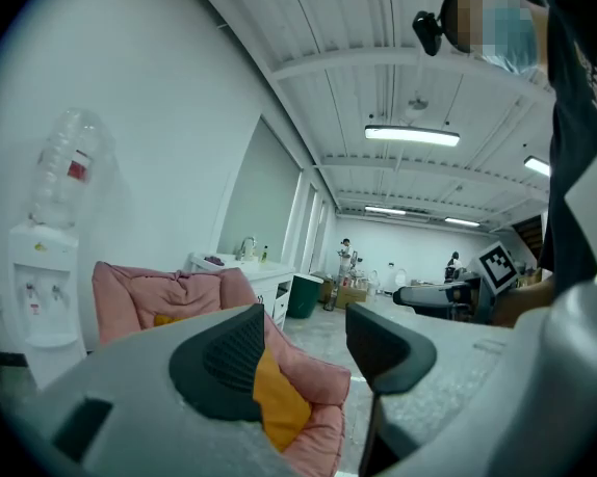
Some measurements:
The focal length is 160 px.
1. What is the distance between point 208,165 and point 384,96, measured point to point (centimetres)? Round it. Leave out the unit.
205
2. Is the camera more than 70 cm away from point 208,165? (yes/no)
Yes
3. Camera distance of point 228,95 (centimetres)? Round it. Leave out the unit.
103
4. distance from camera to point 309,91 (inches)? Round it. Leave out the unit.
59
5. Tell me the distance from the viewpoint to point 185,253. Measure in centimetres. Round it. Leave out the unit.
108
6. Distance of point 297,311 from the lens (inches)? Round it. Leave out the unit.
90
